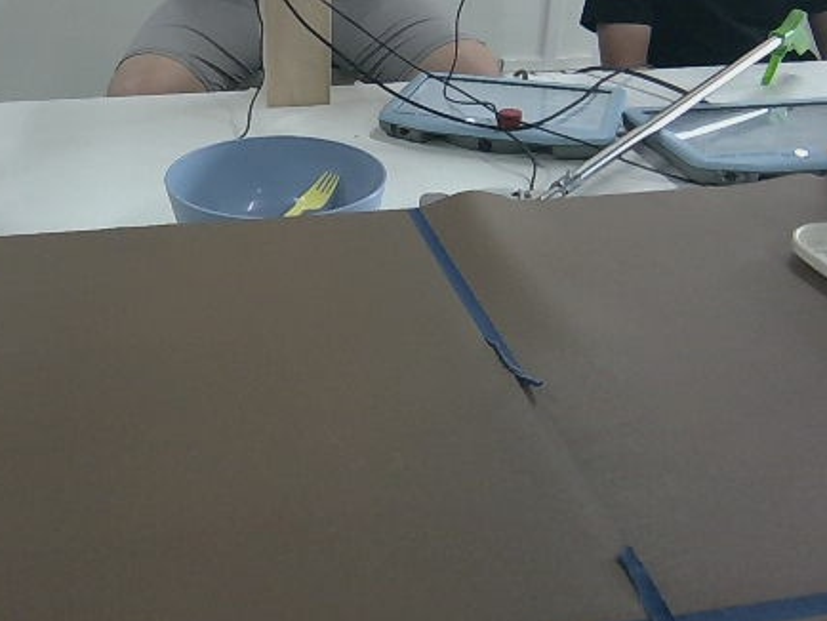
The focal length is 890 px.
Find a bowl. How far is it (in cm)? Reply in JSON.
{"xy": [242, 178], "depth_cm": 84.9}
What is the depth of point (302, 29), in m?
1.219
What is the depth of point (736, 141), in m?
1.058
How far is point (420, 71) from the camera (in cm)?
142.0
